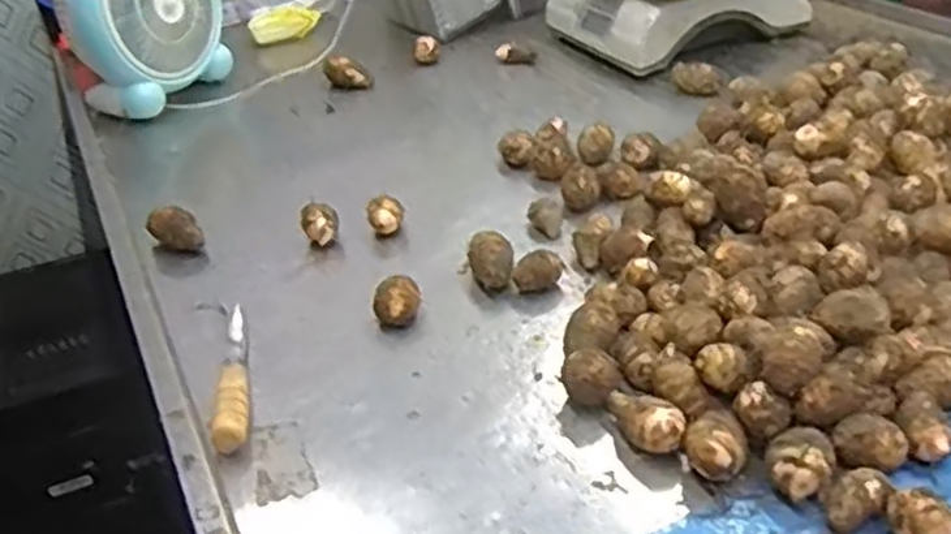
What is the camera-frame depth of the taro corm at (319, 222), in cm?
84.4
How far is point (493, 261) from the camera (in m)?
0.75
